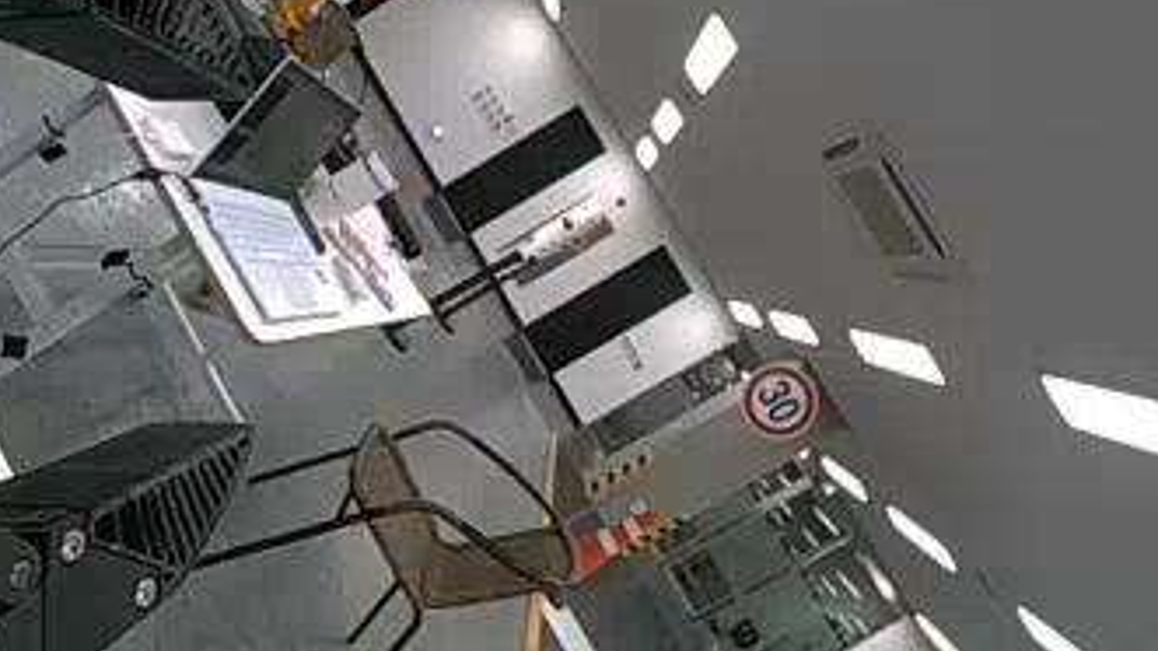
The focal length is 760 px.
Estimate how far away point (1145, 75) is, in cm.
212.0
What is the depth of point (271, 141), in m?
1.218
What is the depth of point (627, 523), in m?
4.608
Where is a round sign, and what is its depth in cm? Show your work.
Location: (781, 393)
Edges: (754, 375), (806, 427)
Size in pixels = sqrt((806 - 754)**2 + (427 - 375)**2) = 74 px
Physical size ~ 44.9 cm
Depth = focal length * physical size / size in pixels = 760 * 44.9 / 74 = 461.1 cm
